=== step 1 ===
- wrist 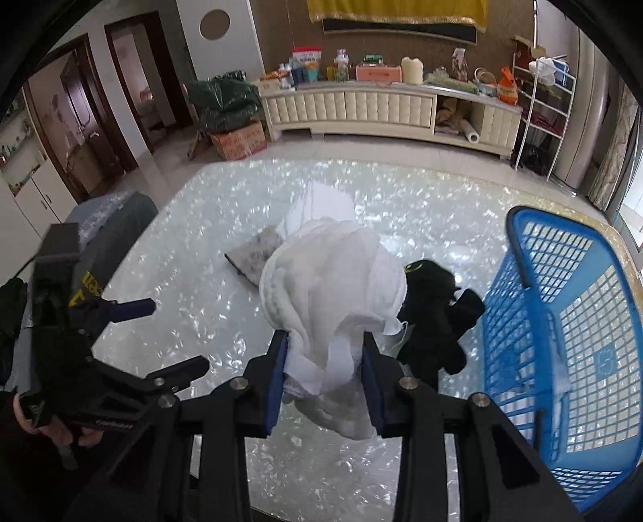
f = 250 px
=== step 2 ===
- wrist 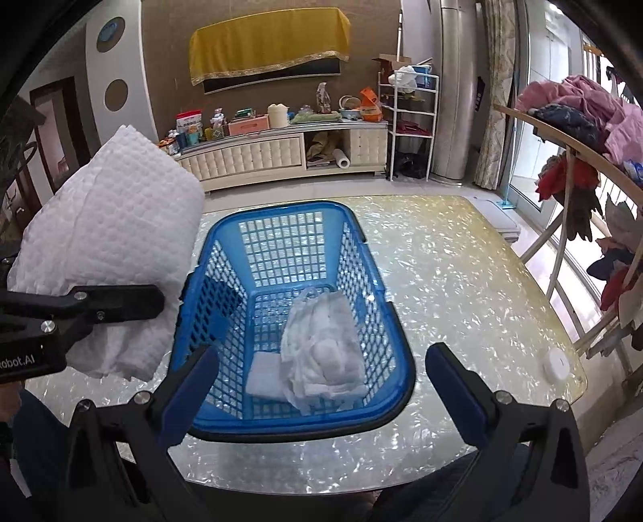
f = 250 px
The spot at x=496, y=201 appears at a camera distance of 147.9 centimeters.
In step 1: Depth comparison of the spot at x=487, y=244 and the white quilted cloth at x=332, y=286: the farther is the spot at x=487, y=244.
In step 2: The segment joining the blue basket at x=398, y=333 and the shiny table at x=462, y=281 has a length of 27.8 centimeters.
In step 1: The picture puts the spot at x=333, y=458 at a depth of 18.5 centimeters.
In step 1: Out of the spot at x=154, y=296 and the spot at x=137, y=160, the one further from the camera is the spot at x=137, y=160.
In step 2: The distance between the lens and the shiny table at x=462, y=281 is 37.4 centimeters.
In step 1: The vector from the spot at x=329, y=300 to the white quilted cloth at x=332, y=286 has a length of 0.8 centimeters.
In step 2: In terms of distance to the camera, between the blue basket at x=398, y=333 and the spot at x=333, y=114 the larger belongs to the spot at x=333, y=114.
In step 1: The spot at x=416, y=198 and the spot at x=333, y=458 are 39.0 centimeters apart.
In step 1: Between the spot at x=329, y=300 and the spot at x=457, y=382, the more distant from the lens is the spot at x=457, y=382.
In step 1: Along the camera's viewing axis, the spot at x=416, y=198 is 38.4 centimeters out.
